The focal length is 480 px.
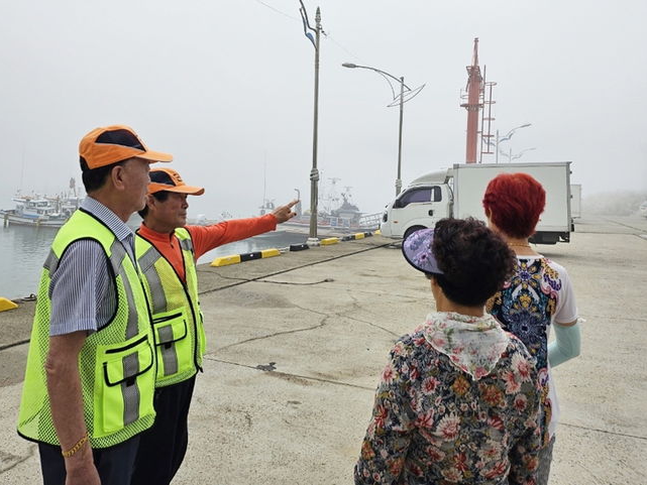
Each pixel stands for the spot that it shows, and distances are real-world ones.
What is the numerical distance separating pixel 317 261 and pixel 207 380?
829 centimetres

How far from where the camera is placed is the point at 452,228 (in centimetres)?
138

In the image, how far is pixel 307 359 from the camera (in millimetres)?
4806

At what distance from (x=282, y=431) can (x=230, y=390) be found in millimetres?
804

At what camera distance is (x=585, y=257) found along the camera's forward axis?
13.8m

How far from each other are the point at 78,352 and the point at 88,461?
1.04ft

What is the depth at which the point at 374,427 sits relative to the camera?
1.33 metres

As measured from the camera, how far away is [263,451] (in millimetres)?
3074

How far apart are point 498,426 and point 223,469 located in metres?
2.05

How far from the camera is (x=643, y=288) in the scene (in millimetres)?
9070

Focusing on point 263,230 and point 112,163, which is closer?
point 112,163

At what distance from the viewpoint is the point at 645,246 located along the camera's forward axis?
17219 mm

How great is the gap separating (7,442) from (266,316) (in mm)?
3685

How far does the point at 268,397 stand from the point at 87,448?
2613mm

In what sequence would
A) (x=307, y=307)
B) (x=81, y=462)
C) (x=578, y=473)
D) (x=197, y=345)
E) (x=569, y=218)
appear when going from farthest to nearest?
1. (x=569, y=218)
2. (x=307, y=307)
3. (x=578, y=473)
4. (x=197, y=345)
5. (x=81, y=462)

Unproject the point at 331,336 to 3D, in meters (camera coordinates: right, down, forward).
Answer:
(0.09, 1.10, 5.65)

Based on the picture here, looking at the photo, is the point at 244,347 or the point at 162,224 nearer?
the point at 162,224

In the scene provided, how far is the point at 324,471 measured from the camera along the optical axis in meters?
2.88

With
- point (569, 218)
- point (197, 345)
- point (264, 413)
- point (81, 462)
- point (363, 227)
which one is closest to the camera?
point (81, 462)

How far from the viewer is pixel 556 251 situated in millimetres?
15324

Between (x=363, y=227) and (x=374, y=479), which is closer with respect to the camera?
(x=374, y=479)

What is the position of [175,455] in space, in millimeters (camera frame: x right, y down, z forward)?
(-706, 1013, 2279)

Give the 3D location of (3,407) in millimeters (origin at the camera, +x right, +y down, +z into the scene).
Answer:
(-2369, 1226, 3512)
